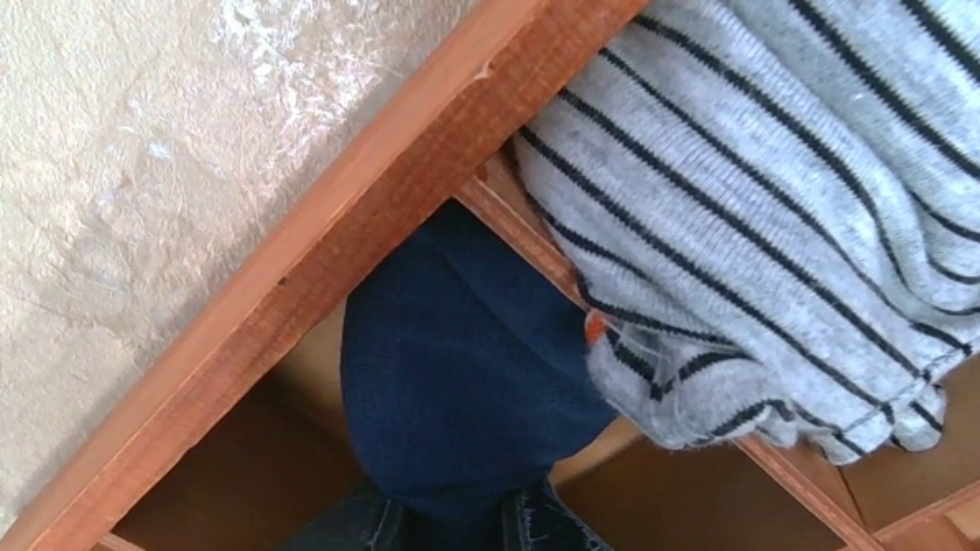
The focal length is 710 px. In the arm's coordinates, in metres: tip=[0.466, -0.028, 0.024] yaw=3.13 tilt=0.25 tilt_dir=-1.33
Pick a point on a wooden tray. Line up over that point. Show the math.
Wooden tray: pixel (339, 242)
Going straight down, the gripper lands at: (467, 446)
Offset right in the picture ≈ -0.009 m
Offset up in the picture ≈ 0.067 m
Picture right, in the arm's axes = (cos(yaw), sin(yaw)) = (cos(3.13), sin(3.13)) = (-1.000, 0.012)
Picture up, in the arm's axes = (-sin(yaw), cos(yaw)) = (-0.012, -1.000)
Move = offset right * picture right + offset up * picture up = -0.009 * (-1.000, 0.012) + 0.067 * (-0.012, -1.000) = (0.008, -0.067) m
New position = tip + move = (0.466, -0.028) + (0.008, -0.067) = (0.474, -0.095) m
Length of the move = sqrt(0.008^2 + (-0.067)^2) = 0.067 m
Lined up already (within 0.02 m)? 0.067 >= 0.02, so no
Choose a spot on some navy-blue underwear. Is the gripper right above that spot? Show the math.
Navy-blue underwear: pixel (461, 375)
Going straight down, the gripper lands at: (467, 446)
Offset right in the picture ≈ 0.003 m
Offset up in the picture ≈ 0.043 m
Picture right, in the arm's axes = (cos(yaw), sin(yaw)) = (cos(3.13), sin(3.13)) = (-1.000, 0.012)
Picture up, in the arm's axes = (-sin(yaw), cos(yaw)) = (-0.012, -1.000)
Move = offset right * picture right + offset up * picture up = 0.003 * (-1.000, 0.012) + 0.043 * (-0.012, -1.000) = (-0.004, -0.043) m
New position = tip + move = (0.466, -0.028) + (-0.004, -0.043) = (0.462, -0.071) m
Length of the move = sqrt((-0.004)^2 + (-0.043)^2) = 0.043 m
Lined up (within 0.02 m)? 0.043 >= 0.02, so no
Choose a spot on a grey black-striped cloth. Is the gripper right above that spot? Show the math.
Grey black-striped cloth: pixel (849, 147)
Going straight down, the gripper lands at: (467, 446)
Offset right in the picture ≈ 0.043 m
Offset up in the picture ≈ 0.079 m
Picture right, in the arm's axes = (cos(yaw), sin(yaw)) = (cos(3.13), sin(3.13)) = (-1.000, 0.012)
Picture up, in the arm's axes = (-sin(yaw), cos(yaw)) = (-0.012, -1.000)
Move = offset right * picture right + offset up * picture up = 0.043 * (-1.000, 0.012) + 0.079 * (-0.012, -1.000) = (-0.044, -0.078) m
New position = tip + move = (0.466, -0.028) + (-0.044, -0.078) = (0.422, -0.106) m
Length of the move = sqrt((-0.044)^2 + (-0.078)^2) = 0.090 m
Lined up (within 0.02 m)? 0.090 >= 0.02, so no
